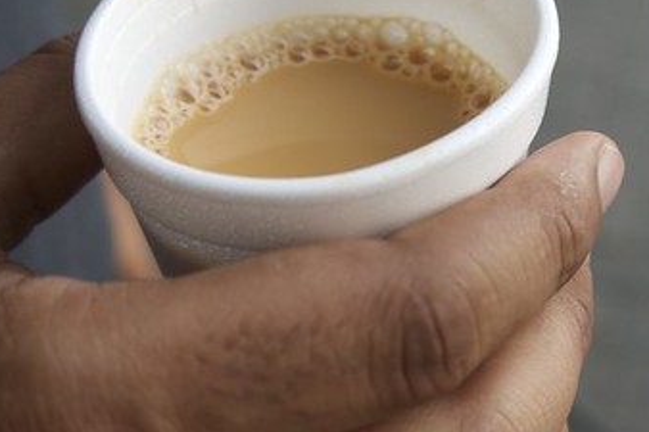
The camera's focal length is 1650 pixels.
(1) I'd like the distance from the camera to the cup rim at (x=342, y=179). Use inches. Number only.
Solution: 8.7
(2) I'd like the distance from the camera to the spot at (x=308, y=223). Use inches. Number only.
Solution: 8.8
(3) I'd like the distance from the camera to the spot at (x=373, y=292). Use inches. Number only.
Solution: 8.4
(4) I'd like the distance from the camera to the spot at (x=546, y=198). Use inches. Number only.
Solution: 8.9
(5) I'd like the distance from the camera to the spot at (x=536, y=223). Use inches. Number only.
Solution: 8.8
(6) Distance of the cup rim at (x=342, y=179) relative to the spot at (x=546, y=198), in inches? Number only.
Solution: 1.1
(7) I'd like to know the distance between the spot at (x=308, y=223) and the spot at (x=373, y=292). Use inches. Number only.
Solution: 0.7
